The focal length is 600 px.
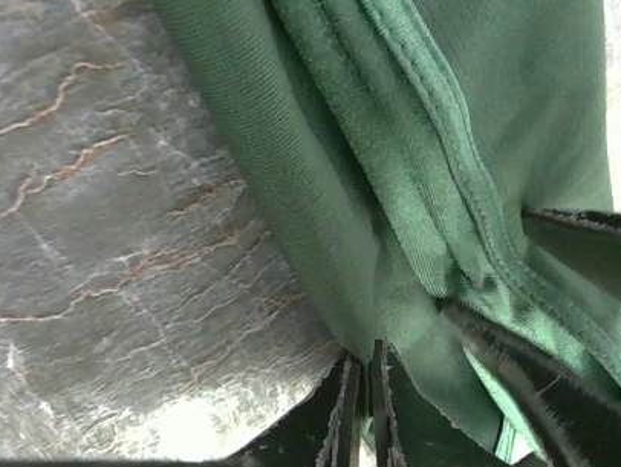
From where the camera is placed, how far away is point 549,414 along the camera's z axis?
107 millimetres

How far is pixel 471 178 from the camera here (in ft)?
0.433

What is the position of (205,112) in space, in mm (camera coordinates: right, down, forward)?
(-18, -20, 106)

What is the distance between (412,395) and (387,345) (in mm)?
34

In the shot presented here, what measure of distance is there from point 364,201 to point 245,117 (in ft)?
0.115

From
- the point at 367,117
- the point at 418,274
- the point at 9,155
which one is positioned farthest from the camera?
the point at 418,274

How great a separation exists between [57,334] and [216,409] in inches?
1.60

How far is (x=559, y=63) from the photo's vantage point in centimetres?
14.1

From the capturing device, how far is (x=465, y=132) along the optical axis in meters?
0.127

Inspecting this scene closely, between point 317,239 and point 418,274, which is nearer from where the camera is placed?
point 317,239

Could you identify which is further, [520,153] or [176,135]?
[520,153]

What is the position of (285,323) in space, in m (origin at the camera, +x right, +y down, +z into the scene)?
(-0.006, 0.020, 0.134)

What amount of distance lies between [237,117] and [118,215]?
2.6cm

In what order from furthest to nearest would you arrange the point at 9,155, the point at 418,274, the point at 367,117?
the point at 418,274 > the point at 367,117 > the point at 9,155

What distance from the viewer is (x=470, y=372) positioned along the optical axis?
0.169m

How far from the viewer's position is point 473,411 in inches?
6.87

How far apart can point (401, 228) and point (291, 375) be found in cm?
4.4

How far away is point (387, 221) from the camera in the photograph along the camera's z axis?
5.24 inches

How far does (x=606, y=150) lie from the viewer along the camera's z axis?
16.9cm

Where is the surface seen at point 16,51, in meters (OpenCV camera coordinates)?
(-0.040, -0.025, 0.088)

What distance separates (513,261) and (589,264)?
2.1 centimetres

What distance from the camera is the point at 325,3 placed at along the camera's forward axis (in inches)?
4.16
